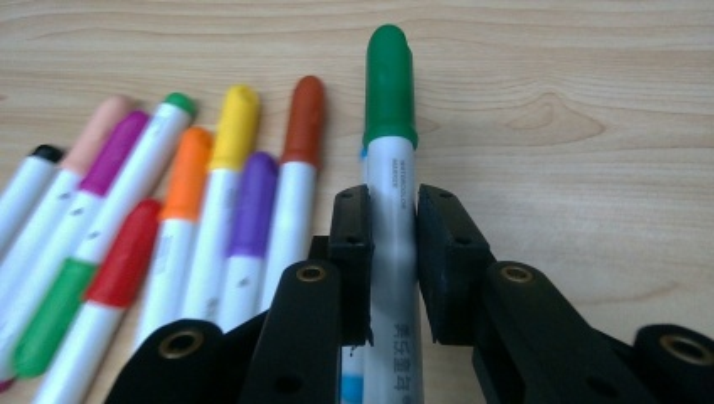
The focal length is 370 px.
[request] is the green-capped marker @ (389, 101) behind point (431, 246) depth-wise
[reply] yes
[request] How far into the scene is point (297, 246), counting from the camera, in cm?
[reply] 14.0 cm.
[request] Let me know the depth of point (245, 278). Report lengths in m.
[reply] 0.136 m or so.
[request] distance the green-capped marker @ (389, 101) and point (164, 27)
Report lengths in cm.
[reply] Close to 17.8 cm.
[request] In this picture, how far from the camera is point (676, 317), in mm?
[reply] The camera is 121 mm from point (676, 317).
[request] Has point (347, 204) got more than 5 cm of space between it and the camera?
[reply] yes
